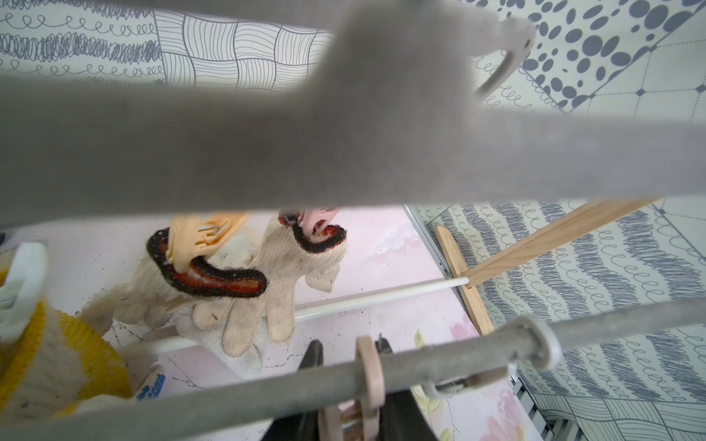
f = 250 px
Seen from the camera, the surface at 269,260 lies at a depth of 18.1 centimeters.
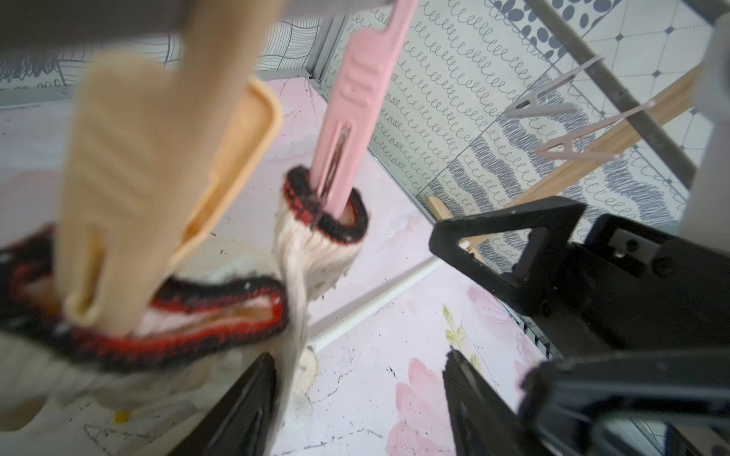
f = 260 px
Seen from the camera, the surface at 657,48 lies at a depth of 29.4 centimeters.
